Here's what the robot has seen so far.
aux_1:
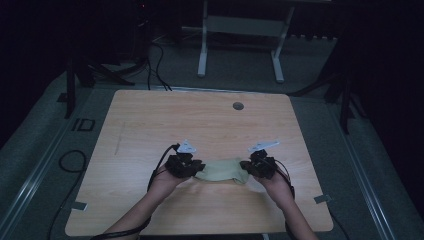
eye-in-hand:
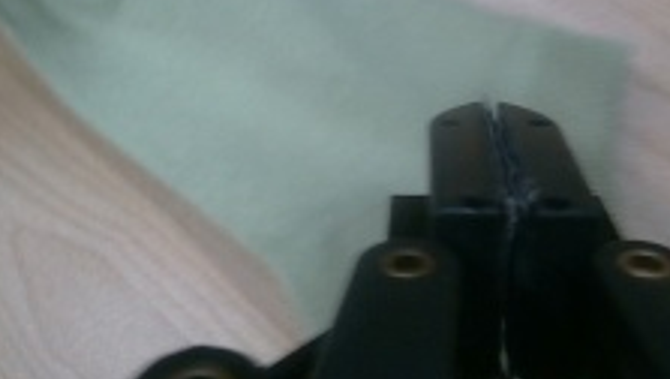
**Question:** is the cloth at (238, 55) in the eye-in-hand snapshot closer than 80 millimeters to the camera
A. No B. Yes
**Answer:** A

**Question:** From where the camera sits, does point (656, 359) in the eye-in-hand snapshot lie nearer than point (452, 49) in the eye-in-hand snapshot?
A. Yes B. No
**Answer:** A

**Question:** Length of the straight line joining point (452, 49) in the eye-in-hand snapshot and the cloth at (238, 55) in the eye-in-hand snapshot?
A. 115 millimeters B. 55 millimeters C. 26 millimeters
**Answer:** B

